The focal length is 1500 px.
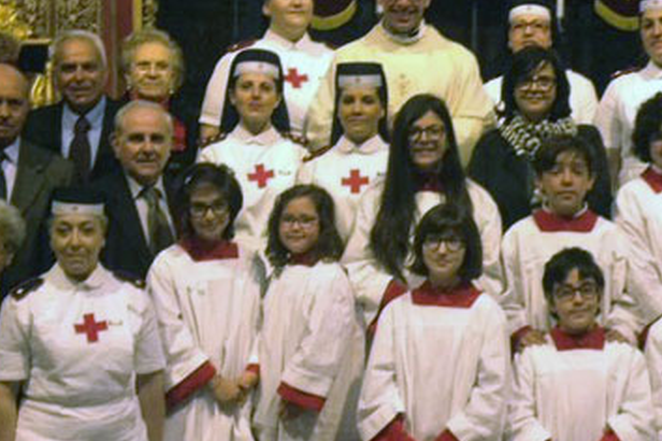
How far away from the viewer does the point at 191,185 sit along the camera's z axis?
4945mm

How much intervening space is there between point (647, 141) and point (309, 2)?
1.70 meters

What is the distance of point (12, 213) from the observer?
4668 millimetres

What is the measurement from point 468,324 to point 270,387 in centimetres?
75

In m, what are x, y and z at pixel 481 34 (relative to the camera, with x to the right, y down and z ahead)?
(0.96, -1.18, 9.57)

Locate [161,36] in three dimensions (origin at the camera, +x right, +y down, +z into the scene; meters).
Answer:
(-0.66, -0.72, 5.88)

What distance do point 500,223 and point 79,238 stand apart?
1.45m

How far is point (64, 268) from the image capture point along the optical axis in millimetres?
4562

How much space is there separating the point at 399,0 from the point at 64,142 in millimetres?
1409

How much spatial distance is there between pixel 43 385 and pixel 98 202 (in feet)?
1.90

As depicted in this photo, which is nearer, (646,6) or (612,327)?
(612,327)

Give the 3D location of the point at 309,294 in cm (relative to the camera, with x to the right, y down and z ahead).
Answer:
(-7, 24, 493)

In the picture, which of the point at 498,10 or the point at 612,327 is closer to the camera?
the point at 612,327

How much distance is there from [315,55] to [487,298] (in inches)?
71.7

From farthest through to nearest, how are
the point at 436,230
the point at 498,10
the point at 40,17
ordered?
1. the point at 498,10
2. the point at 40,17
3. the point at 436,230

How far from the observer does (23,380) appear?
446 cm

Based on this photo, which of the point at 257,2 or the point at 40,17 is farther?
the point at 40,17

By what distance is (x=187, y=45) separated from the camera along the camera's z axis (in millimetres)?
9378

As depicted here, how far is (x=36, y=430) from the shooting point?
4.43 metres

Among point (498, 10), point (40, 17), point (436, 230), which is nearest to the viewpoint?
point (436, 230)

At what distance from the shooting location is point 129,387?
4540mm

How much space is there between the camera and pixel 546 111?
535 centimetres

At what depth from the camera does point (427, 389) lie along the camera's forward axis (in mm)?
4694
